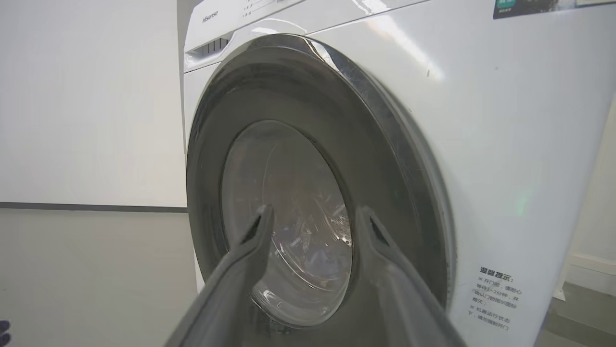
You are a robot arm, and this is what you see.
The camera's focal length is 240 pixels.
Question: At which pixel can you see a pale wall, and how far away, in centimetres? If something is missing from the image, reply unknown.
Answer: (86, 96), 126 centimetres

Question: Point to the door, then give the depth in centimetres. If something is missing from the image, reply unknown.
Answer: (384, 168), 19 centimetres

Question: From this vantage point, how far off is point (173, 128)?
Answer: 141 centimetres

